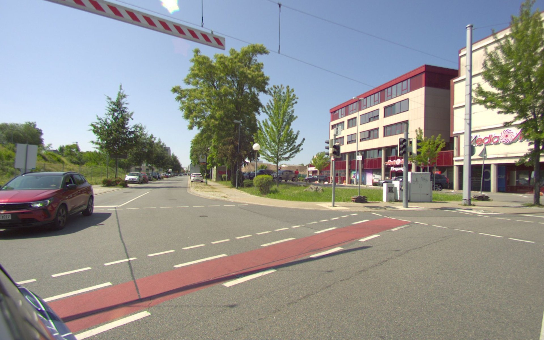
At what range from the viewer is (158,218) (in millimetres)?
9934

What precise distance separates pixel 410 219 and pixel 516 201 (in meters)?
12.9

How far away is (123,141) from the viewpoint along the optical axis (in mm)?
30348

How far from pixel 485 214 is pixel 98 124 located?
32029 mm

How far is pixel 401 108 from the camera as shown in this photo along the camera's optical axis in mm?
47965

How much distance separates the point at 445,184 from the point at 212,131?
23.8 metres

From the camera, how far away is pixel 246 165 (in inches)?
1033

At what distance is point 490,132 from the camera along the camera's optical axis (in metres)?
34.0

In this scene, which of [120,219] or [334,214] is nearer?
[120,219]

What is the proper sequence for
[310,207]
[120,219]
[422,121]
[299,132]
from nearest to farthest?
[120,219], [310,207], [299,132], [422,121]

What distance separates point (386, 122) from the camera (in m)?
51.7

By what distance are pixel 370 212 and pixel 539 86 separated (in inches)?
462

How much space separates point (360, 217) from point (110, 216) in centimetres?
927

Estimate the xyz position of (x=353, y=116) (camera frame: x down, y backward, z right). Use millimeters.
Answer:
(-11152, -61973, 18807)

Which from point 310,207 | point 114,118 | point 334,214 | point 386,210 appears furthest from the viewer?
point 114,118

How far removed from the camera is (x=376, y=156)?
5691 centimetres

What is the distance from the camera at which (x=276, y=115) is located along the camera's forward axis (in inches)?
904

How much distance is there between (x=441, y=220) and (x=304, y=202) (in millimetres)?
6817

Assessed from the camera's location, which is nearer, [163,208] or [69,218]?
[69,218]

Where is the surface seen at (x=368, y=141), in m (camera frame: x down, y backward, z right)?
(-5.29, -56.54, 20.16)

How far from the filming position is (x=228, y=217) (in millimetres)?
10226

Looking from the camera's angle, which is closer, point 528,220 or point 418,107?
point 528,220

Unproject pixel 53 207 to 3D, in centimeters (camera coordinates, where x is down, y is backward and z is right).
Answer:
(102, -769, -581)
